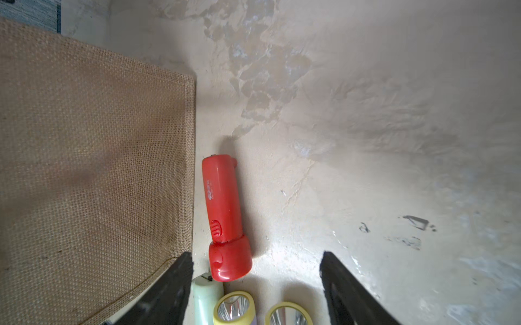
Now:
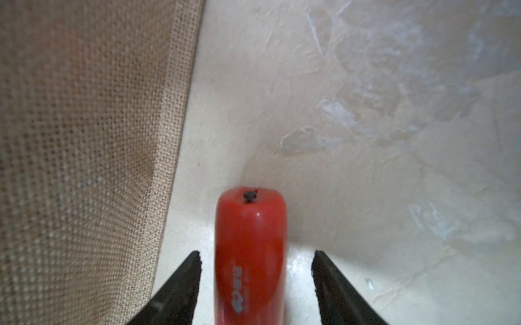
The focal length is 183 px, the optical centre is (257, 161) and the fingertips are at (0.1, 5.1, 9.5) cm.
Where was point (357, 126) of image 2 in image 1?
[256, 117]
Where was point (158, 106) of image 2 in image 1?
[184, 135]
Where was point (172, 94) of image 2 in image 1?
[189, 129]
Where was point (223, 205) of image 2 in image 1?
[203, 161]
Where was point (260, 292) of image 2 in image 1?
[216, 189]
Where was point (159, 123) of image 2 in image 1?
[185, 142]
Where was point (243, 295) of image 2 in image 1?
[210, 191]
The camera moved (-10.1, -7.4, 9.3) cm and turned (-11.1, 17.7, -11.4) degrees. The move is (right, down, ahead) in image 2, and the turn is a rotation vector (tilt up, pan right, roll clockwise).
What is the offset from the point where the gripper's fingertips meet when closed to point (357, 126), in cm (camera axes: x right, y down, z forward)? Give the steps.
Match in image 1: (256, 117)
Lens distortion: small
Corrected for the turn = (256, 117) rotated by (11.1, -17.7, 11.4) degrees = (209, 69)
Disparity in x = 209 - 357 = -148 px
Pixels from centre = 209 - 257 = -48 px
Depth = (focal length * move right - pixels from centre * move ahead) / disparity = (183 * (-10.1) - (-48) * 9.3) / (-148) = (-1848.3 - (-446.4)) / (-148) = -1401.9 / (-148) = 9.5 cm
Right of the camera = (x - centre x) * depth / focal length = (357 - 257) * 9.5 / 183 = 5.2 cm
Down from the camera = (y - centre y) * depth / focal length = (126 - 161) * 9.5 / 183 = -1.8 cm
From the fingertips = (right, down, depth) - fingertips = (5.2, -1.8, 9.5) - (0.1, 5.1, 9.5) = (5.1, -6.9, 0.0) cm
Would closing now pinch that exact spot? no
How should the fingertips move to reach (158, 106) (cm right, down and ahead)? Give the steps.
Match in image 1: (184, 135)
Lens distortion: small
Corrected for the turn = (184, 135) rotated by (11.1, -17.7, 11.4) degrees = (112, 63)
Disparity in x = 112 - 158 = -46 px
Pixels from centre = 112 - 257 = -145 px
Depth = (focal length * move right - pixels from centre * move ahead) / disparity = (183 * (-10.1) - (-145) * 9.3) / (-46) = (-1848.3 - (-1348.5)) / (-46) = -499.8 / (-46) = 10.9 cm
Right of the camera: about -5.9 cm
Down from the camera: about -3.0 cm
From the fingertips = (right, down, depth) - fingertips = (-5.9, -3.0, 10.9) - (0.1, 5.1, 9.5) = (-6.0, -8.1, 1.4) cm
Would closing now pinch that exact spot? no
